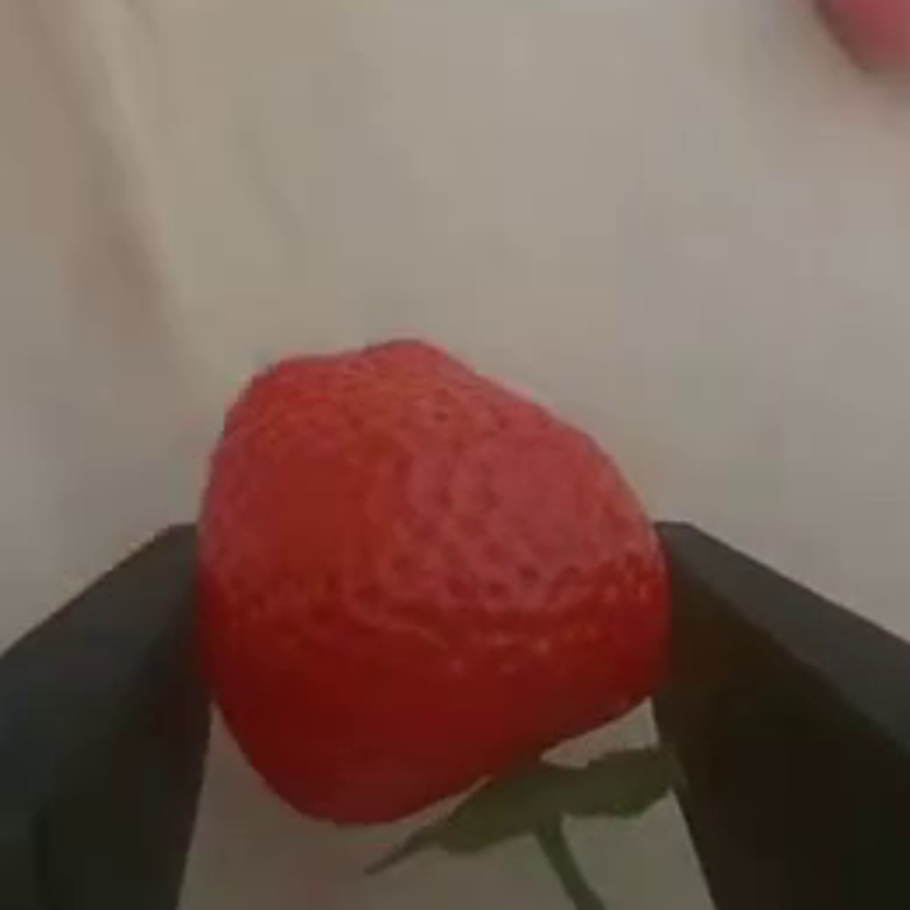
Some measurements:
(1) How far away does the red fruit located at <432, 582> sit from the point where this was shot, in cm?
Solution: I'd estimate 8.2 cm.
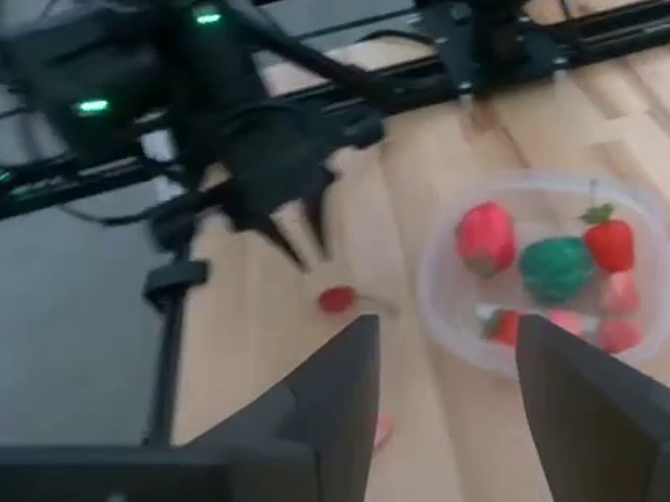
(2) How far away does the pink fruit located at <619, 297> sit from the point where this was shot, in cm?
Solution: I'd estimate 37.5 cm.
